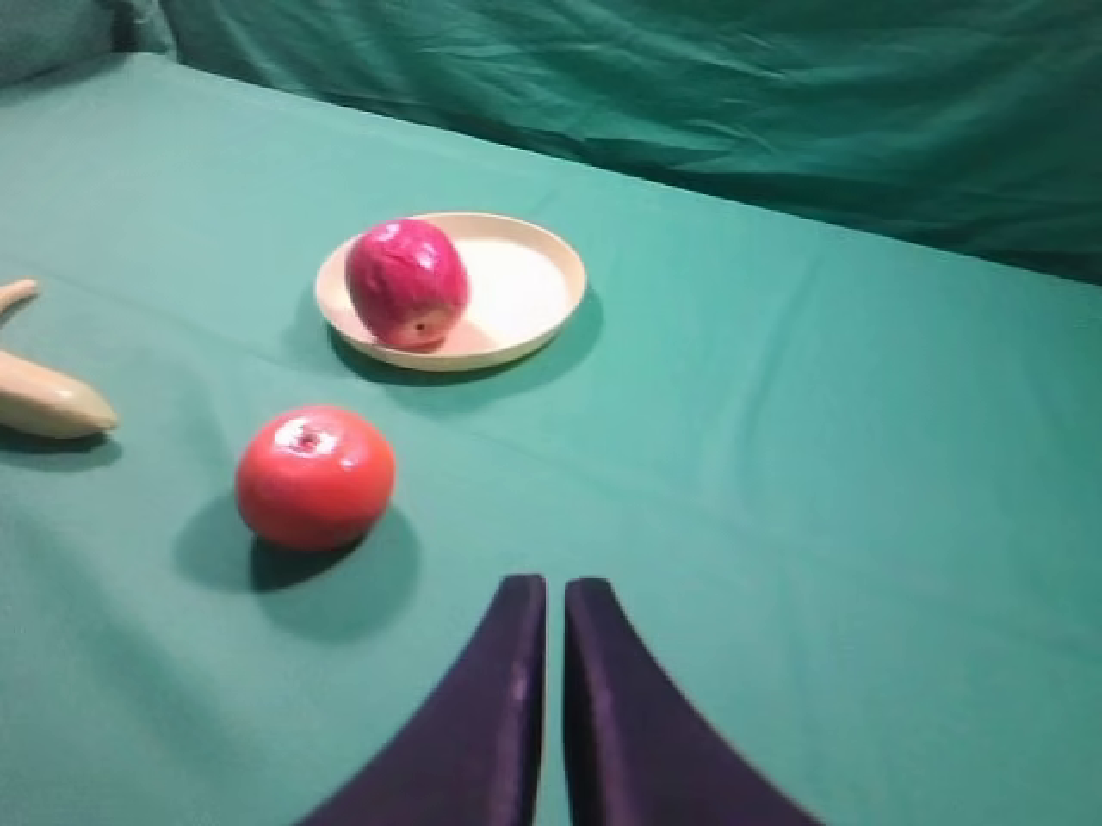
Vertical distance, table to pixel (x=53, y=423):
1.7 centimetres
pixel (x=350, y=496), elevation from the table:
4.5 centimetres
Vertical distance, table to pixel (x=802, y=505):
0.0 centimetres
